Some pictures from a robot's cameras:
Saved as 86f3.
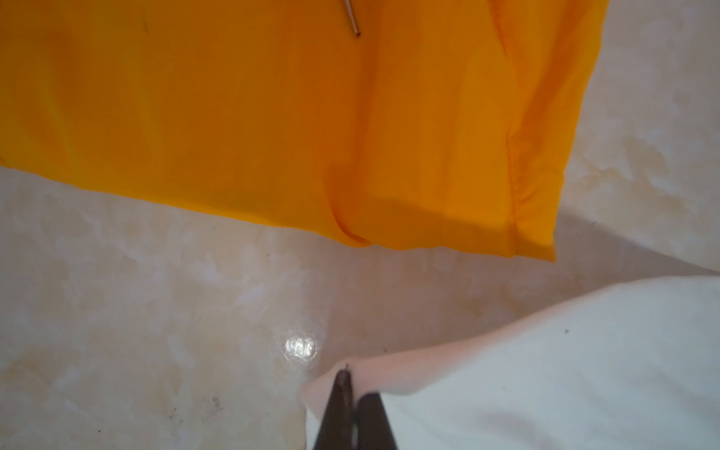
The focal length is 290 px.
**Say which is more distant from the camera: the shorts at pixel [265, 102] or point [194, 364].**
point [194, 364]

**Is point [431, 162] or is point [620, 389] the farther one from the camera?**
point [620, 389]

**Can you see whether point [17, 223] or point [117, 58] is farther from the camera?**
point [17, 223]

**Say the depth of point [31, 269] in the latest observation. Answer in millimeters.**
181

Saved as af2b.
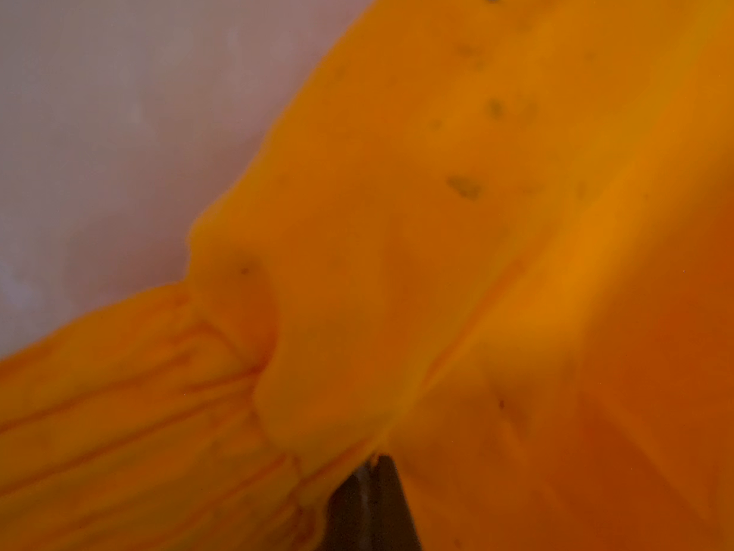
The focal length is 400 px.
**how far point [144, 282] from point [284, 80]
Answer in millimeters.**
49

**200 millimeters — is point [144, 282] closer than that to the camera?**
Yes.

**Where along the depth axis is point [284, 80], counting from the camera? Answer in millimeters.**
81

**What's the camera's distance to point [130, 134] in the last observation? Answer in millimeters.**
76

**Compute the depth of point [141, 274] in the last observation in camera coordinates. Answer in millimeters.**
82

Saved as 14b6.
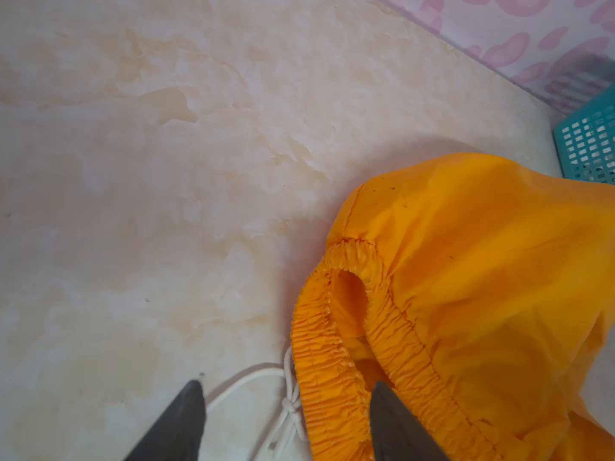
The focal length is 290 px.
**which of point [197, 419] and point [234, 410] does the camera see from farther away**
point [234, 410]

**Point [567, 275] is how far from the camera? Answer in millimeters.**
240

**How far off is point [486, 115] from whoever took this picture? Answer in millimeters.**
435

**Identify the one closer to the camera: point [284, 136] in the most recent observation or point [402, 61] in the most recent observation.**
point [284, 136] in the most recent observation

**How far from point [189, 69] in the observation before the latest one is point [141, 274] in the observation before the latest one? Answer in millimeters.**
39

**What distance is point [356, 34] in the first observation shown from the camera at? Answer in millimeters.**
116

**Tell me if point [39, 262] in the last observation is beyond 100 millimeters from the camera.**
Yes.

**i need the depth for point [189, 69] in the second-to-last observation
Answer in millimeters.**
76

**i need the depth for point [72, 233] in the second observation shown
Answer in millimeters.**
77

